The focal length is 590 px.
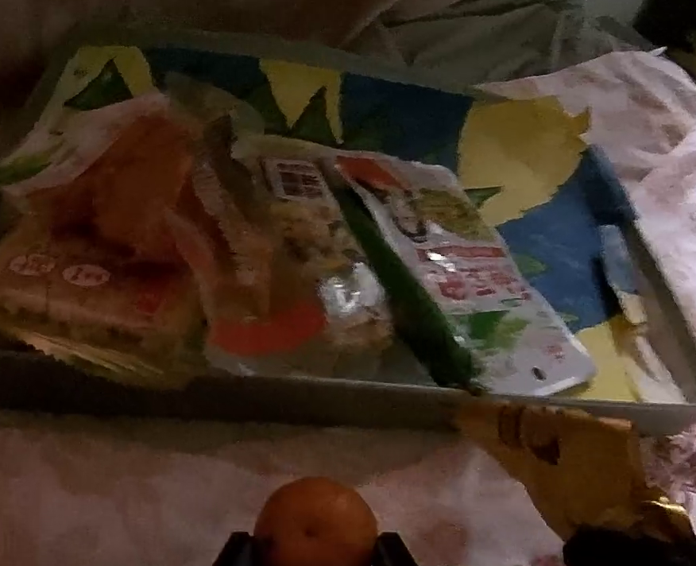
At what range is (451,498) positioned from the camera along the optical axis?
0.204 metres

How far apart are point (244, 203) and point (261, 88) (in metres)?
0.174

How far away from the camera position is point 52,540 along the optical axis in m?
0.135

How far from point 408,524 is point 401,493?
0.039 ft

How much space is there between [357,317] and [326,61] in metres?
0.232

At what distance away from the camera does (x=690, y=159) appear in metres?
0.440

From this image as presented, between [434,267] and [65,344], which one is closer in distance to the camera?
[65,344]

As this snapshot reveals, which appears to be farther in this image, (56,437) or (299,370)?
(299,370)

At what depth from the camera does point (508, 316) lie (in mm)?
275

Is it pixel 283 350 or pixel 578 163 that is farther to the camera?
pixel 578 163

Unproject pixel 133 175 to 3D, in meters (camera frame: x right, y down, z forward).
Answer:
(-0.068, -0.037, 0.181)

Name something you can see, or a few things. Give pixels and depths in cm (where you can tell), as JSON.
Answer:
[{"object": "grey cloth", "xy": [483, 30], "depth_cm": 55.5}, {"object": "orange packet", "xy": [133, 205], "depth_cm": 17.6}, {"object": "small orange mandarin", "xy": [316, 539], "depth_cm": 13.5}, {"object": "grey tray", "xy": [181, 400], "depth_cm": 17.7}, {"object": "clear snack bag", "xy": [308, 265]}, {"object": "white-and-green pouch", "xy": [467, 284], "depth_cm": 27.5}]

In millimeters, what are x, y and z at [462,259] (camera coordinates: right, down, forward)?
(56, -13, 288)

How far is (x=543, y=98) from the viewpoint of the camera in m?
0.409

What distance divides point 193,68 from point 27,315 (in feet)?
0.808

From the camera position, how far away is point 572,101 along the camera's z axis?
0.502m

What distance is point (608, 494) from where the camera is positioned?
5.98 inches

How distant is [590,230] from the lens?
0.369 m
